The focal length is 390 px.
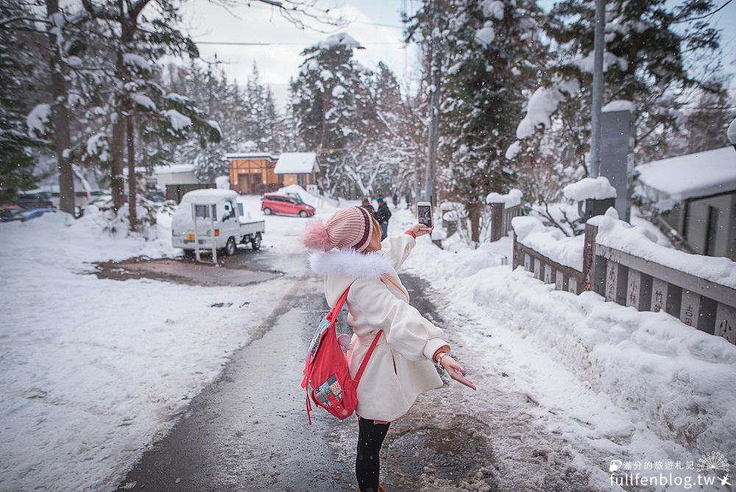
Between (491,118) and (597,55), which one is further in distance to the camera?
(491,118)

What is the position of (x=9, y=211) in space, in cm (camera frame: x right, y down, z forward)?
(-1150, -112, 1242)

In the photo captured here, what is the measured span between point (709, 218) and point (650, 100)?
10.3ft

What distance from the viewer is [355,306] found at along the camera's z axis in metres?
2.25

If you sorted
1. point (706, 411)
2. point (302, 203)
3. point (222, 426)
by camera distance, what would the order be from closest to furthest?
point (706, 411), point (222, 426), point (302, 203)

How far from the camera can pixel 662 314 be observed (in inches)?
124

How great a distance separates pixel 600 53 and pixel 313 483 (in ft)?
25.8

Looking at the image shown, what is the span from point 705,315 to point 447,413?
2.11 metres

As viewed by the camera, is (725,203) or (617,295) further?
(725,203)

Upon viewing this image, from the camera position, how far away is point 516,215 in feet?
42.2

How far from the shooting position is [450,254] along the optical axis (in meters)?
10.4

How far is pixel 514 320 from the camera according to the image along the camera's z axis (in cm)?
541

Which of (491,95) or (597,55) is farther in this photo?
(491,95)

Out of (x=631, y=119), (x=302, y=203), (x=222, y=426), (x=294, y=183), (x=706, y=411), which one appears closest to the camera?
(x=706, y=411)

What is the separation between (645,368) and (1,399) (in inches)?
222

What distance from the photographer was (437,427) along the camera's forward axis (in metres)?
3.27

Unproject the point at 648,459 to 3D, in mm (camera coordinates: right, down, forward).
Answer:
(1907, 1451, 2635)

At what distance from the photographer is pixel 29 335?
520cm

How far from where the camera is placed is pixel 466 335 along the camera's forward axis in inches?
213

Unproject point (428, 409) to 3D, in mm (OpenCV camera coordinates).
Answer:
(556, 1501, 3545)

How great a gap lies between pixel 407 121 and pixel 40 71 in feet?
49.7

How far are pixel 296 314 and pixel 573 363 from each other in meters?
4.38

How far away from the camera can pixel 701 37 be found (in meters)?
7.63
